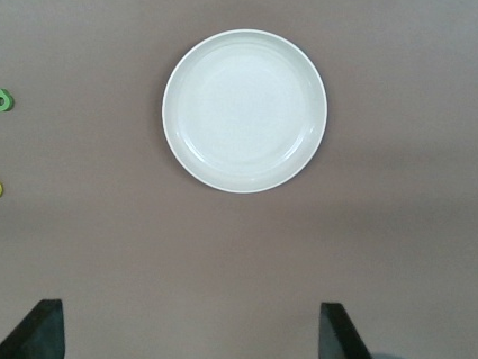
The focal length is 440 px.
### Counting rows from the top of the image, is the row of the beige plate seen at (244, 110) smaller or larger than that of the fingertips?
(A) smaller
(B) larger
(A) smaller

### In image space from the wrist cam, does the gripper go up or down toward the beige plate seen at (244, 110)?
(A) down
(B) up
(B) up

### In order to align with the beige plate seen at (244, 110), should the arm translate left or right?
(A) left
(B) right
(B) right

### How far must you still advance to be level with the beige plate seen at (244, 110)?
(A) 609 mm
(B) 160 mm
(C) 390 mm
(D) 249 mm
(C) 390 mm

